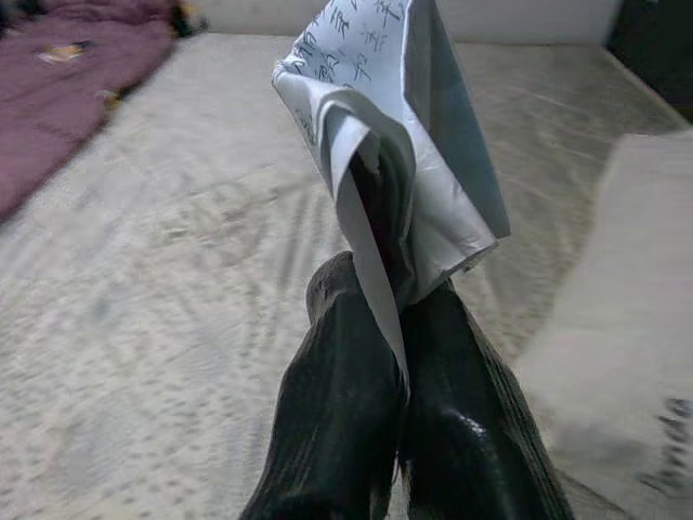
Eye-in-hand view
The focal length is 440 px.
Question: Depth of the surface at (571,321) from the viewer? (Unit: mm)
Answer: 428 millimeters.

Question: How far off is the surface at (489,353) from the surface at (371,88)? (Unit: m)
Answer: 0.054 meters.

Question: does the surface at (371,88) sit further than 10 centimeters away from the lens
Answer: No.

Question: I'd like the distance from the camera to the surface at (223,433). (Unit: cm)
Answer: 43.7 centimeters.

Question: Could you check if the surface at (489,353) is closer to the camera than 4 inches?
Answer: Yes.

